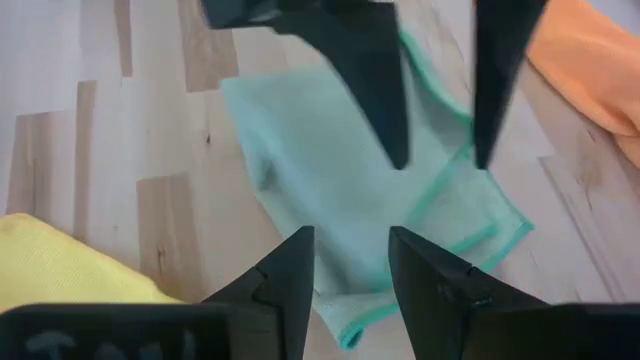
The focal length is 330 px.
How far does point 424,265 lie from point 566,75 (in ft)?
1.091

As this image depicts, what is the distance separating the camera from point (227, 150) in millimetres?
261

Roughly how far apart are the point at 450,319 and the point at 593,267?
267mm

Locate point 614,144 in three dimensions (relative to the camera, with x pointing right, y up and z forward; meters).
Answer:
(0.272, 0.035, 0.298)

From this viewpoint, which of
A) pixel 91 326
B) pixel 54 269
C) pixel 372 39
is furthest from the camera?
pixel 54 269

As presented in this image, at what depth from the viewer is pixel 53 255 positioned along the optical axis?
0.216 meters

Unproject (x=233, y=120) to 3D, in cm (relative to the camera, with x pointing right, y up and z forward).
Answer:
(-7.3, 5.2, 27.1)

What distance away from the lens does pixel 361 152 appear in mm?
250

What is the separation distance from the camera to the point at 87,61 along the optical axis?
11.03 inches

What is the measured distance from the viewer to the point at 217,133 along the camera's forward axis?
0.266m

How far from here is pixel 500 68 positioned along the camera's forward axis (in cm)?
10.2

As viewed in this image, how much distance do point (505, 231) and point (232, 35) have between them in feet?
0.966

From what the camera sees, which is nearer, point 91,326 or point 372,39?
point 91,326

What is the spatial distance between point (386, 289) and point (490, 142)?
126 mm

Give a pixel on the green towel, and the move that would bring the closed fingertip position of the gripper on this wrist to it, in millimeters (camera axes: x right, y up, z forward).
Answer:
[330,170], offset (-4, 27, 131)

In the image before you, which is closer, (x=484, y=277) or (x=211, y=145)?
(x=484, y=277)

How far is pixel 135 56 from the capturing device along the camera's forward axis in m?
0.287

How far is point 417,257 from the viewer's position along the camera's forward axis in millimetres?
81
